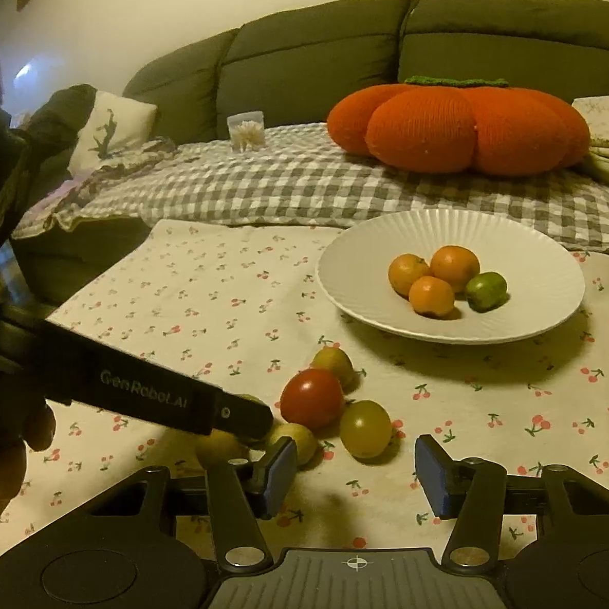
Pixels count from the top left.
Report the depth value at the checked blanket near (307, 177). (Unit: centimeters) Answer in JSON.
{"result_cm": 46.0}

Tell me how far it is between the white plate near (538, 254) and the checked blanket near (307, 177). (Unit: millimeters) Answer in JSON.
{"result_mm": 308}

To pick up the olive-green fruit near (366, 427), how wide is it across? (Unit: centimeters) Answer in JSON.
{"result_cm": 2.9}

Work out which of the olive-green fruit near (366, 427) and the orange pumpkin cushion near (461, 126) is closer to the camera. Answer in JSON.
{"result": "olive-green fruit"}

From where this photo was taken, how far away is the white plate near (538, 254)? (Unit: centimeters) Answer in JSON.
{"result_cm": 30.7}

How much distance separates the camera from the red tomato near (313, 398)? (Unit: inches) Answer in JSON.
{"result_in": 8.4}

